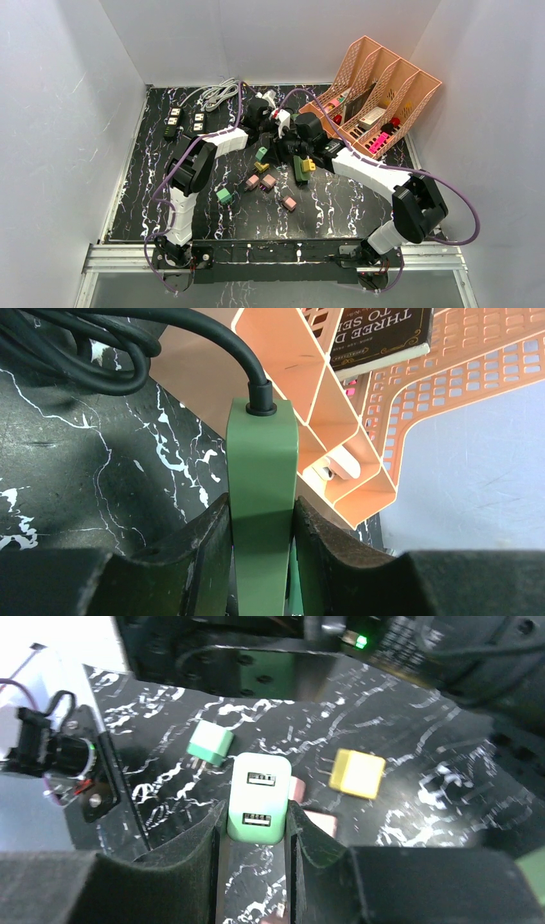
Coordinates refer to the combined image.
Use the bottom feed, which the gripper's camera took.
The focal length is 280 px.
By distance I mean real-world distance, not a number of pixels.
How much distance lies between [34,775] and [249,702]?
0.298m

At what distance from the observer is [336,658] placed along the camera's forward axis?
0.089 metres

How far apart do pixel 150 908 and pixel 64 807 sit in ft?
1.672

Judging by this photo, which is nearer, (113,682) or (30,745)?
(30,745)

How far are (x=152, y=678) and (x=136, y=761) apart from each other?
13.18 inches

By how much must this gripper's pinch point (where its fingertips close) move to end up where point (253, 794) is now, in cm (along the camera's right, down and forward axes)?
(0.0, -0.9, -3.1)

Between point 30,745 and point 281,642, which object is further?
point 30,745

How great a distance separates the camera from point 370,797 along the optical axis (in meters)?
0.261

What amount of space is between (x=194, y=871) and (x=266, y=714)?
29.0 cm

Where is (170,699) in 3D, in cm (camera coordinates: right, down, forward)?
(-14.9, -10.7, 40.5)

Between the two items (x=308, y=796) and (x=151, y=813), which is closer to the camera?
(x=308, y=796)

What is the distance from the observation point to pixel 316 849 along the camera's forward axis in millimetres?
80

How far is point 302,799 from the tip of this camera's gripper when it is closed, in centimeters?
15.6

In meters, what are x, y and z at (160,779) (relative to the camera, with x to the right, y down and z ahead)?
(-0.155, 0.010, 0.385)

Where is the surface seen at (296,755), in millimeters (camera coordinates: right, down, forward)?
(28, -20, 319)

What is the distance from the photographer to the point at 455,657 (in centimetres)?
10.0

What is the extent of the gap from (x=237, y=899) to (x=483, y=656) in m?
0.307

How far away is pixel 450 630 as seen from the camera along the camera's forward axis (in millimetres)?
95

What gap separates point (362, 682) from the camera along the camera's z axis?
307 mm

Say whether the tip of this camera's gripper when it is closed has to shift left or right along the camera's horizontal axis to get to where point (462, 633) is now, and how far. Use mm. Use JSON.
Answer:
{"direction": "right", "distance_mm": 73}

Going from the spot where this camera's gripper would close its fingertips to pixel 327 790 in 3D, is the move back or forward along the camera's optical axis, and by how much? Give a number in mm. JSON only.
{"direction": "forward", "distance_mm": 150}

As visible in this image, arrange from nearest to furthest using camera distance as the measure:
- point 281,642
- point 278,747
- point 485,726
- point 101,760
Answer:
1. point 281,642
2. point 485,726
3. point 278,747
4. point 101,760

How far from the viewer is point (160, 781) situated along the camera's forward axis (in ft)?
1.260

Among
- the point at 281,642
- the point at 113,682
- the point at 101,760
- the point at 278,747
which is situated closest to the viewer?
the point at 281,642

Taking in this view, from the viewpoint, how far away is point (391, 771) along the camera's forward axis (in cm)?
28.0

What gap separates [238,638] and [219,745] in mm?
252

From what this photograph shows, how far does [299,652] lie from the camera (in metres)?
0.087
